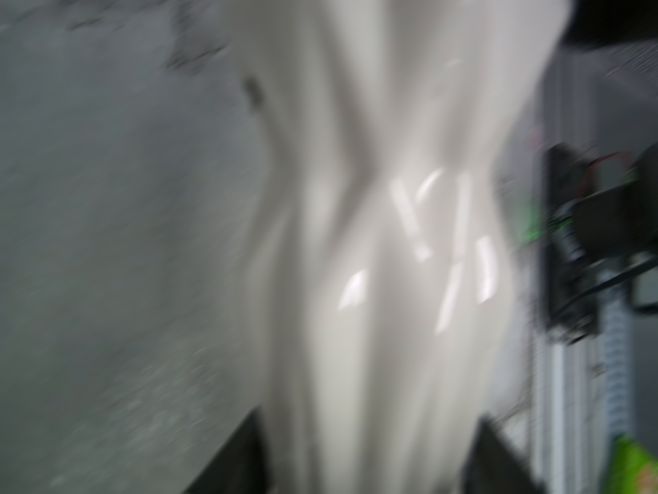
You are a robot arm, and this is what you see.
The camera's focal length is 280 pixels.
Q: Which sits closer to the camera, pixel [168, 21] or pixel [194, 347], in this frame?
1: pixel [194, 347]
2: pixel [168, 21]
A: 1
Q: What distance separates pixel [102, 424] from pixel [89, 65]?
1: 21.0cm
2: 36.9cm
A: 1
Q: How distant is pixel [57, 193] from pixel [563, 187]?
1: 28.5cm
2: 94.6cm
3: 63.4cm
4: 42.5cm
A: 4
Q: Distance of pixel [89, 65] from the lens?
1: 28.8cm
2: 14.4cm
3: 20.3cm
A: 3
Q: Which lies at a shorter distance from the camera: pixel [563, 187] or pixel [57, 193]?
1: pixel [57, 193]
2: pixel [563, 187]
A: 1
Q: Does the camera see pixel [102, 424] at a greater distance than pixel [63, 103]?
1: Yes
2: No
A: 2
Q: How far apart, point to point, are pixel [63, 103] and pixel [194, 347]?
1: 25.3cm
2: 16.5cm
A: 2
